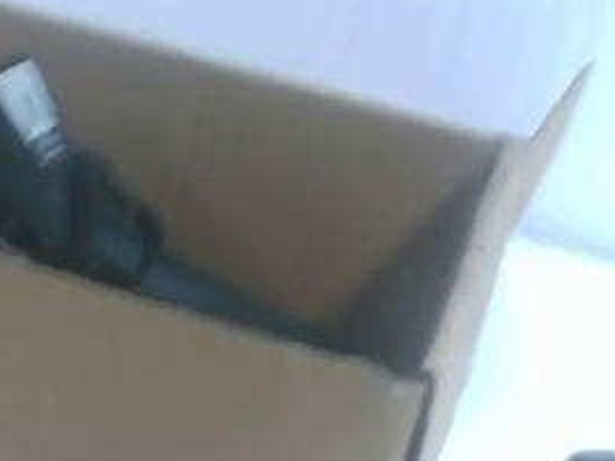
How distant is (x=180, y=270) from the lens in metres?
0.56

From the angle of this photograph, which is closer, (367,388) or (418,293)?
(367,388)

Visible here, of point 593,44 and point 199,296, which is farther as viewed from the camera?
point 593,44

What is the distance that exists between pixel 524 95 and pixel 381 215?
0.770 ft

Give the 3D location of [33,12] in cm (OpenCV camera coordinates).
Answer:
(-11.6, -9.3, 58.3)

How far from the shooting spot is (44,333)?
0.38 m

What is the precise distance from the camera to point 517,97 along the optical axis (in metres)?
0.78

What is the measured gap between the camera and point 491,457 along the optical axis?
22.55 inches

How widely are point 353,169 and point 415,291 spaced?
0.06 meters

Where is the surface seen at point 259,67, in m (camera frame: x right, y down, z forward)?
(-0.028, -0.094, 0.812)

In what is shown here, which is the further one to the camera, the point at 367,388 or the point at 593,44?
the point at 593,44

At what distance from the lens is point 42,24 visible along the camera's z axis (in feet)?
1.91

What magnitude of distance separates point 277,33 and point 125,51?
235 millimetres

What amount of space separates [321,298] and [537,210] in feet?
0.80

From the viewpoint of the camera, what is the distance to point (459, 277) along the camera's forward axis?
0.42 metres

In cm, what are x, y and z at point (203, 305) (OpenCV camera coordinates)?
(-4.0, 3.0, 54.6)

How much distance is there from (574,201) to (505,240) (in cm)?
29.8

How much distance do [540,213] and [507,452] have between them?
0.804 ft

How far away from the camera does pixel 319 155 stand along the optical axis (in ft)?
1.85

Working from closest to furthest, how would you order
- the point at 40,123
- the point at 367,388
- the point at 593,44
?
the point at 367,388, the point at 40,123, the point at 593,44

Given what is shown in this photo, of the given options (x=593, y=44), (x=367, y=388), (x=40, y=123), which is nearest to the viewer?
(x=367, y=388)

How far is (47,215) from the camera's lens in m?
0.52

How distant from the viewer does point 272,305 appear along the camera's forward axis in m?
0.59
